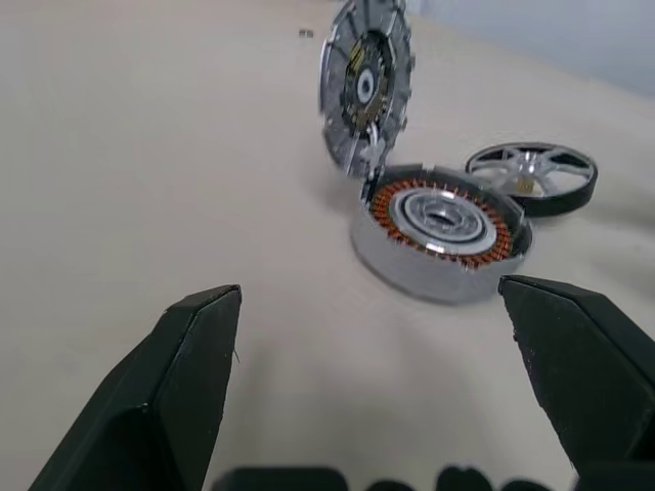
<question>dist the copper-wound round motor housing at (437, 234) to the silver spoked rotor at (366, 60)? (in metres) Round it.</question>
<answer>about 0.09 m</answer>
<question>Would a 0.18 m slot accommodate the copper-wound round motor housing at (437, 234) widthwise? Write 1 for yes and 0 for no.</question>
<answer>1</answer>
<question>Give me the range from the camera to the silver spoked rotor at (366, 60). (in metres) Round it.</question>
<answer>about 0.20 m</answer>
